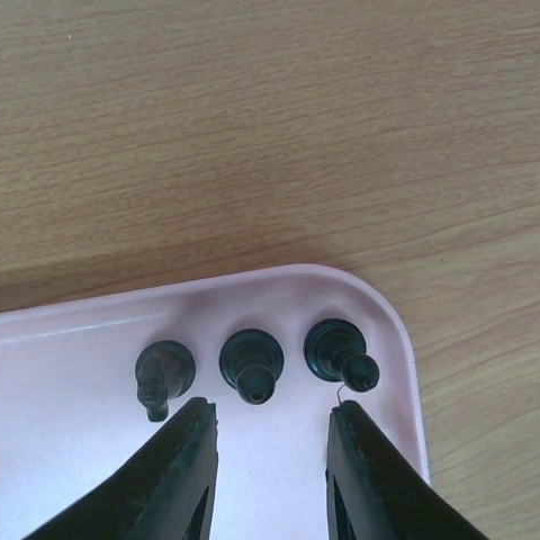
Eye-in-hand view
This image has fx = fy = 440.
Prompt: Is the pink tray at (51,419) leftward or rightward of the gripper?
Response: left

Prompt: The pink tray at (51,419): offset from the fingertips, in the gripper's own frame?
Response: left: 69 mm, then down: 26 mm, then forward: 27 mm

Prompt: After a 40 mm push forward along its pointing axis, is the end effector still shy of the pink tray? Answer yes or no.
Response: no

